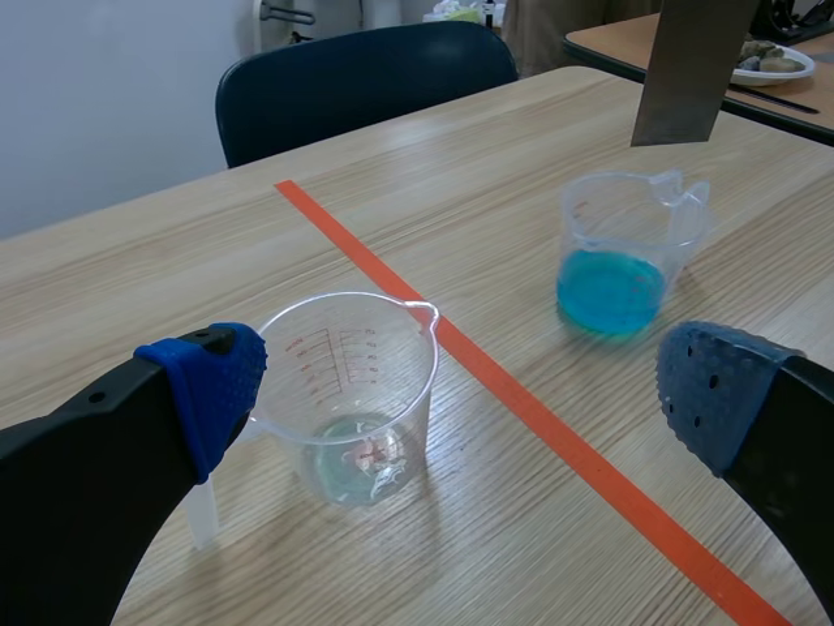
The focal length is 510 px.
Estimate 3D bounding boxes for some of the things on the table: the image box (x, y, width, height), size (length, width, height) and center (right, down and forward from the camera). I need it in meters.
clear plastic measuring cup: [253, 292, 186, 213], [0.092, 0.090, 0.087], [-0.037, 0.053, 0.269] m

